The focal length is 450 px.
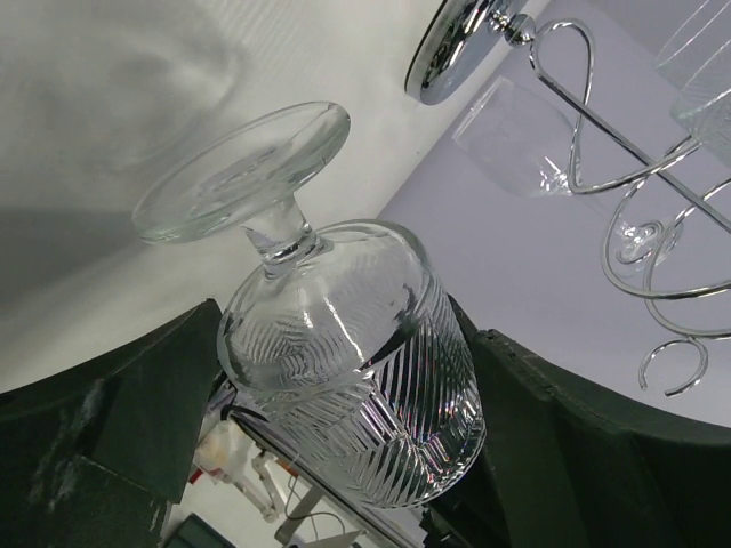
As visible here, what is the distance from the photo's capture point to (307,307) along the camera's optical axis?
12.1 centimetres

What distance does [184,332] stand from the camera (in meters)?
0.119

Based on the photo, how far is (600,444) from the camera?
0.069 meters

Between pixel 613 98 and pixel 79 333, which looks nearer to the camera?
pixel 79 333

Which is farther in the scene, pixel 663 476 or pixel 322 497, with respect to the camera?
pixel 322 497

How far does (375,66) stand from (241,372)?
0.165m

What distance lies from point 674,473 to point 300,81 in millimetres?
154

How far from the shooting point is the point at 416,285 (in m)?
0.129

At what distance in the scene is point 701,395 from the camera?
31.29 inches

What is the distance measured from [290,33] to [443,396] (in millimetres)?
116

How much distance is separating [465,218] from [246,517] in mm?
2516

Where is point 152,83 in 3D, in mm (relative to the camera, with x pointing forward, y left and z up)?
(96, 47, 42)

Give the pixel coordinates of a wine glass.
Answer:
(342, 364)

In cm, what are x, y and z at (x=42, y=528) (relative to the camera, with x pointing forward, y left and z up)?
(6.3, 4.7, -3.6)

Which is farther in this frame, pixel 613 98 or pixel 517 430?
pixel 613 98

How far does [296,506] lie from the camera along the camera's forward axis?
97.1 centimetres

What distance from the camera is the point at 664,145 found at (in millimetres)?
825

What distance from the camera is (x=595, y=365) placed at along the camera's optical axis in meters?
0.886
